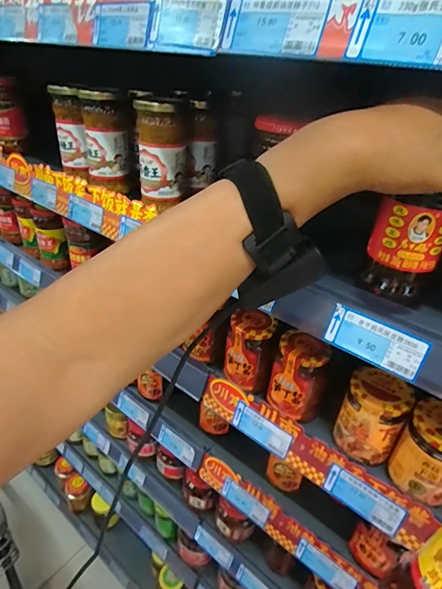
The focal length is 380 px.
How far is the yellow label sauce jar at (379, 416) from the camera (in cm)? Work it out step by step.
Edge pixels: (390, 374), (349, 458)
Physical span ≈ 10.4 cm
Apparent span = √((390 - 349)² + (458 - 374)²) = 93 px
Depth = focal length × physical span / apparent span = 380 × 10.4 / 93 = 42.5 cm
